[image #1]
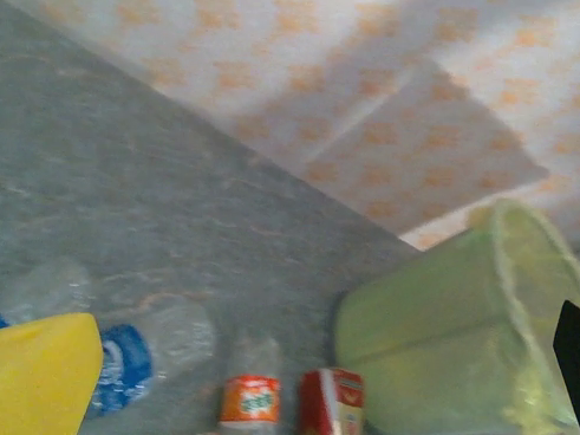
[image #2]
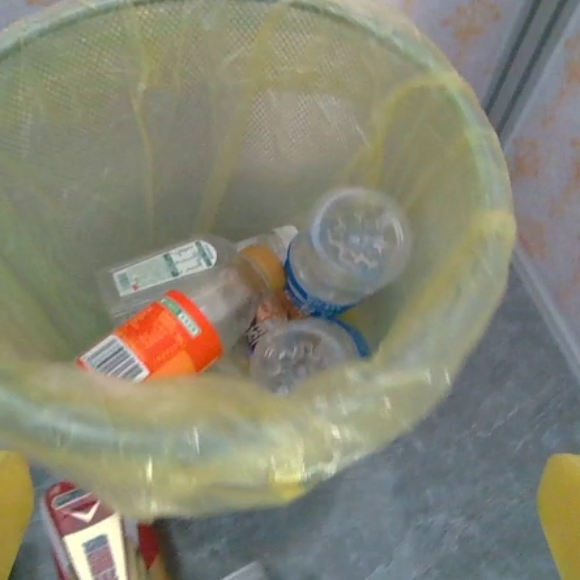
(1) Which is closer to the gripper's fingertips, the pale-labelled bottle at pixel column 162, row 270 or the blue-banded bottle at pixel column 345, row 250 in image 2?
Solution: the blue-banded bottle
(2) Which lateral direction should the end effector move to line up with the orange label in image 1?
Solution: left
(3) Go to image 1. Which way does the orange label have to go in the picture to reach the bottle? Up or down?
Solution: up
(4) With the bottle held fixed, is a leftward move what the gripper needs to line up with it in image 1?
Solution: yep
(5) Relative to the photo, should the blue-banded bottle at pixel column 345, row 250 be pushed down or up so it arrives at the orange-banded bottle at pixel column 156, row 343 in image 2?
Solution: down
